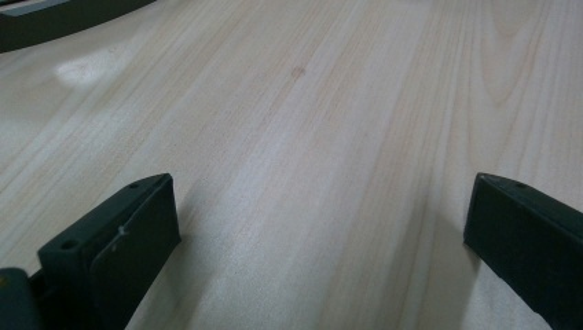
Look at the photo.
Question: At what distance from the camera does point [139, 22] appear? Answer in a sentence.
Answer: It's roughly 14.1 centimeters from the lens.

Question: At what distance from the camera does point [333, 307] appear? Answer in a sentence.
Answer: It's roughly 9.0 centimeters from the lens.

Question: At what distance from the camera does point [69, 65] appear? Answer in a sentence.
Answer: It's roughly 12.8 centimeters from the lens.

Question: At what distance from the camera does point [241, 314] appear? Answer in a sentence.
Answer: It's roughly 8.8 centimeters from the lens.

